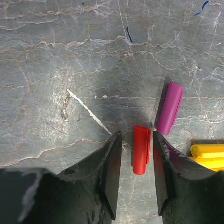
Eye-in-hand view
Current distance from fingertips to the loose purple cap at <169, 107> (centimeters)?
3 cm in a straight line.

